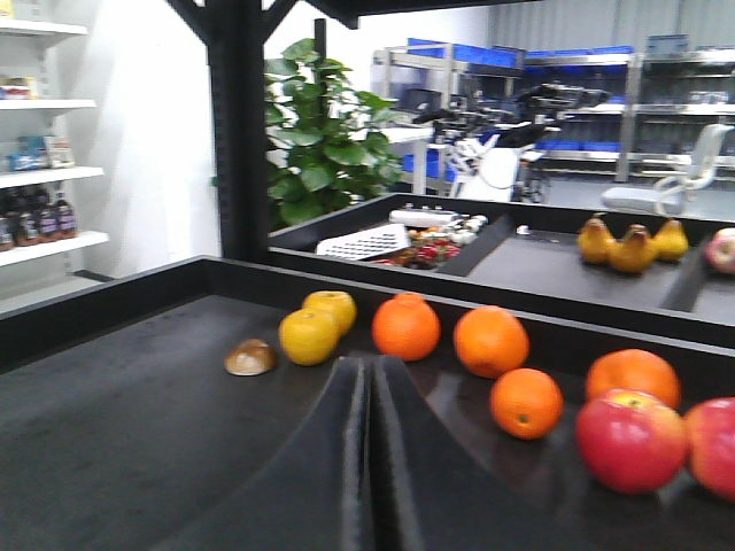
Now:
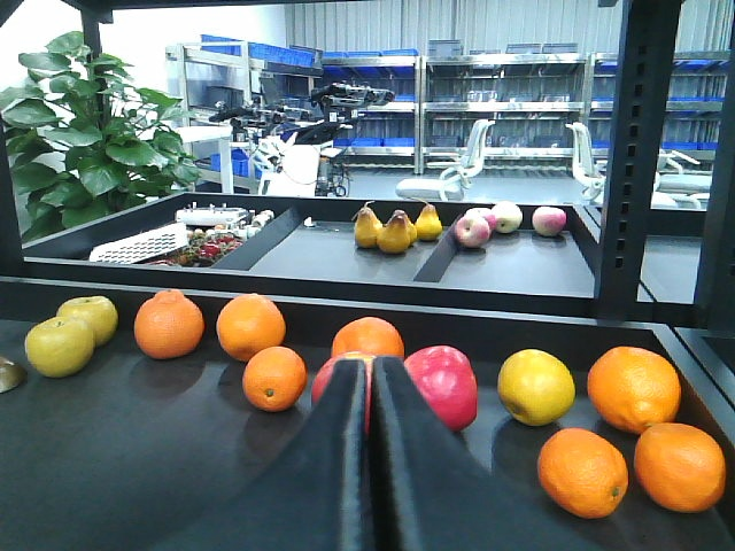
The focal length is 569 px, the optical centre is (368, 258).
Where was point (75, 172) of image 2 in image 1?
[293, 169]
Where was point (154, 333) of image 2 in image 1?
[394, 334]
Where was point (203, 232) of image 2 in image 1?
[418, 233]
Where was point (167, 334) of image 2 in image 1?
[406, 337]
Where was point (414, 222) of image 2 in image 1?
[652, 238]
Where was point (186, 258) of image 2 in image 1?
[406, 259]
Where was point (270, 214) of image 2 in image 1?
[483, 219]
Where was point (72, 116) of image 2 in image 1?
[297, 117]
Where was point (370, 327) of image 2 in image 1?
[639, 362]
